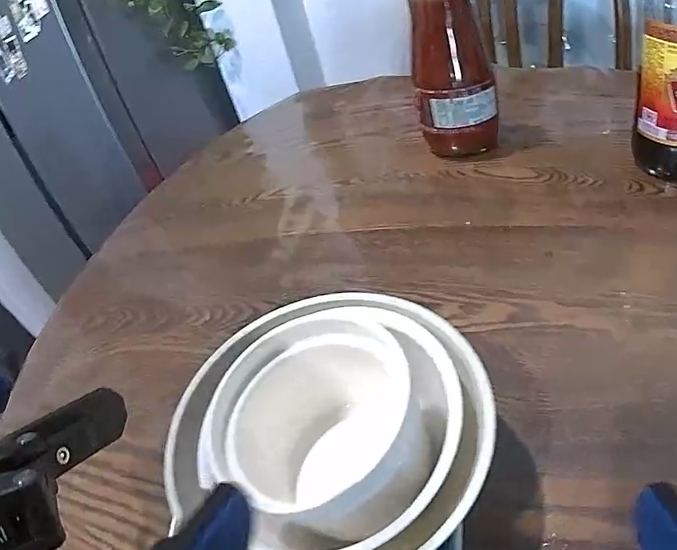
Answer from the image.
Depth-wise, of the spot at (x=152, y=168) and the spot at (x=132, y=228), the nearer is the spot at (x=132, y=228).
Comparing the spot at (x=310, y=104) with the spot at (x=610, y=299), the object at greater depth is the spot at (x=310, y=104).
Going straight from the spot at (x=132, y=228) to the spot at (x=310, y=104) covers 271 mm.
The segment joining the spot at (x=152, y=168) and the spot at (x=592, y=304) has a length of 1209 mm.
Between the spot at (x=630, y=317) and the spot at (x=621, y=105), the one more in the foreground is the spot at (x=630, y=317).
